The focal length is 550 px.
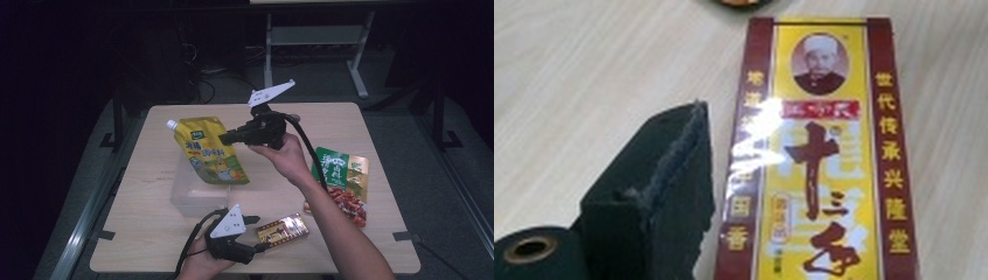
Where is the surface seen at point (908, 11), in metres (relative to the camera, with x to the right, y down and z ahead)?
(0.081, -0.062, 0.252)

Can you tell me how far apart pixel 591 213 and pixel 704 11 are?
0.667 ft

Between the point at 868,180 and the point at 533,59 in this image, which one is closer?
the point at 868,180

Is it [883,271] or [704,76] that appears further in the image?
[704,76]

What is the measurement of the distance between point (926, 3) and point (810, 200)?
0.455 ft

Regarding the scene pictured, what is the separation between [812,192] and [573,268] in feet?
0.37

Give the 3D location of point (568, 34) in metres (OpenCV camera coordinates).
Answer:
(-0.078, -0.049, 0.263)

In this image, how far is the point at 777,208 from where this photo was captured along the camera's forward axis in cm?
16.9

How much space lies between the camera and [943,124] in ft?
0.69

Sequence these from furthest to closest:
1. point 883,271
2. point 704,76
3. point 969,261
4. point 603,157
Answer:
point 704,76 > point 603,157 > point 969,261 > point 883,271

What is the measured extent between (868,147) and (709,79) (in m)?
0.09

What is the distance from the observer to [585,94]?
0.24m

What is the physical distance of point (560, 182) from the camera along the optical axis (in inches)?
8.40

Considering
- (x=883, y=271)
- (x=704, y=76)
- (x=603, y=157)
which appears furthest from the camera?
(x=704, y=76)

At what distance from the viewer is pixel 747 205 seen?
170mm

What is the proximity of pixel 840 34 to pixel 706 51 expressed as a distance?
0.07 m

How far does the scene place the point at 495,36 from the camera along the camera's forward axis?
0.27 metres

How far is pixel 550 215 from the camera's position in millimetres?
205

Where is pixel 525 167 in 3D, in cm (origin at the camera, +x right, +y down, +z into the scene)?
(-8.0, 1.0, 21.9)

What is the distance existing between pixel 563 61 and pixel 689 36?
56 mm

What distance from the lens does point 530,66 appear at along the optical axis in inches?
9.92

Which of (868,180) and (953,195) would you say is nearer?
(868,180)

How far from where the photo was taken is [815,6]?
0.852 ft
